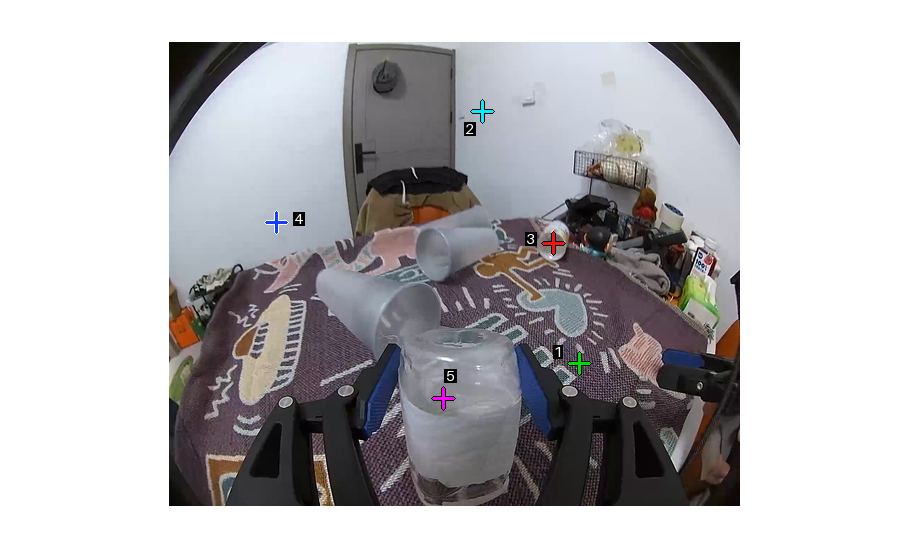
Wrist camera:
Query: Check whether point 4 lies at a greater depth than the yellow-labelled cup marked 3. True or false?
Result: true
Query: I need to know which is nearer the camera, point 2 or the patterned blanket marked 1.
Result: the patterned blanket marked 1
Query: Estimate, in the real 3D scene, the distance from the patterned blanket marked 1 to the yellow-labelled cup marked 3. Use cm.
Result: 27.5 centimeters
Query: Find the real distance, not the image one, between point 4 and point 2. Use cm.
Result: 165.0 centimeters
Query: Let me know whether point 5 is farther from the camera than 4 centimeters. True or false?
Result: true
